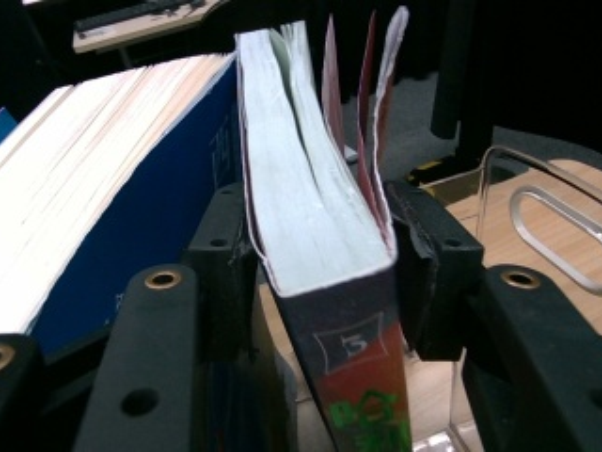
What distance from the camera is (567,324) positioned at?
0.207 feet

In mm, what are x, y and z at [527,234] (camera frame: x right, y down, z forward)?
(138, 5, 252)

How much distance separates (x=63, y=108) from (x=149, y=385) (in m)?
0.138

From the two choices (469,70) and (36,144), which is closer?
(36,144)

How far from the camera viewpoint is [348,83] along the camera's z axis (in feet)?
7.631

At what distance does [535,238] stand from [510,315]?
0.215m

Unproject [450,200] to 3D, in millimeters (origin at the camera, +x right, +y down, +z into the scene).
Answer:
(103, -17, 283)

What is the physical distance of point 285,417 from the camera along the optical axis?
10.56 inches

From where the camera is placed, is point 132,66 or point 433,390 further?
point 132,66

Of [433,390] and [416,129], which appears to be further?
[416,129]

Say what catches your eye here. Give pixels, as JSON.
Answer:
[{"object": "large blue book", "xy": [81, 217]}, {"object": "thick paperback", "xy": [316, 234]}]

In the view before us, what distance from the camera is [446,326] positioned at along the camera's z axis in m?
0.082

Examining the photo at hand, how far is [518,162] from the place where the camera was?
0.247 metres

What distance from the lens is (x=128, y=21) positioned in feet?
4.231

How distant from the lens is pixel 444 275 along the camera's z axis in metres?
0.079

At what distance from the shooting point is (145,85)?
15.5cm

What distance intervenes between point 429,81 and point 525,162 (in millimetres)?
2404

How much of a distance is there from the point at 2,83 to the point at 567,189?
1.639m
